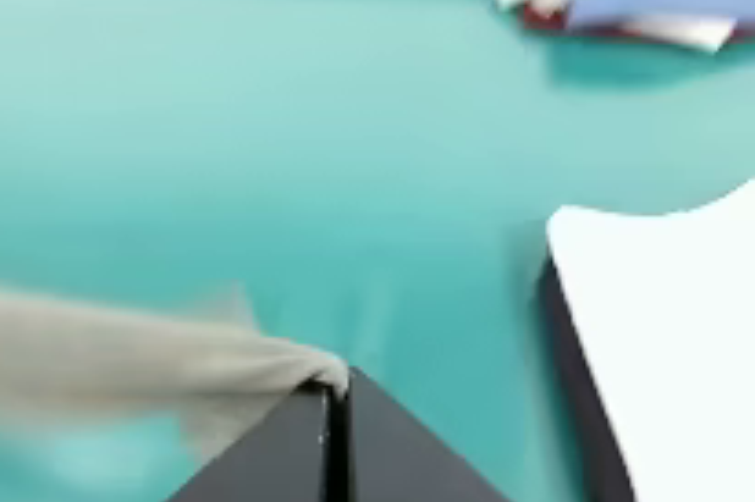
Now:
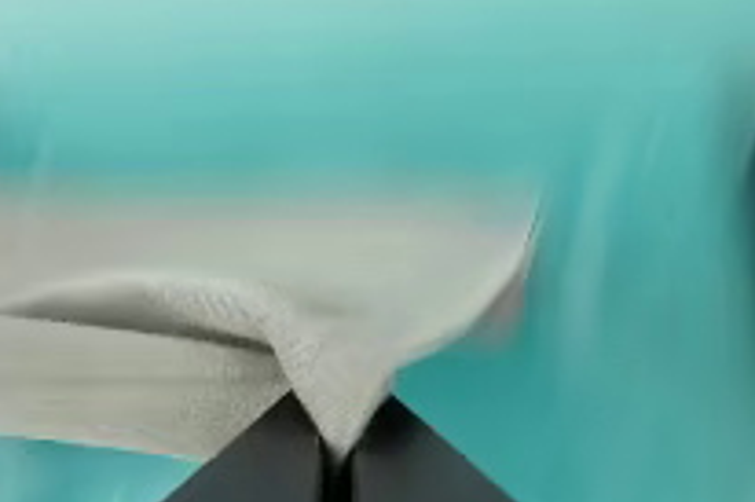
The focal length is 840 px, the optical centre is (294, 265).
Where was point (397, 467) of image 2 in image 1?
on the gripper
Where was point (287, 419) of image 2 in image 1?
on the gripper
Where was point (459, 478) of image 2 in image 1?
on the gripper
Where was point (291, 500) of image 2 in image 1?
on the gripper
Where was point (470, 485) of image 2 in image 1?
on the gripper
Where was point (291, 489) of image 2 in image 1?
on the gripper
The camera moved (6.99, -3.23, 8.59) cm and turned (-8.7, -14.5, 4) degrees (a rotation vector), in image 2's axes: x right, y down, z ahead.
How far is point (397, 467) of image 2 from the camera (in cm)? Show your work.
Same point in image 1: it moves with the camera, so can't triangulate
Estimated depth ~ 11.9 cm
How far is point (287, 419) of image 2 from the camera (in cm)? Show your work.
Same point in image 1: it moves with the camera, so can't triangulate
Estimated depth ~ 13.8 cm
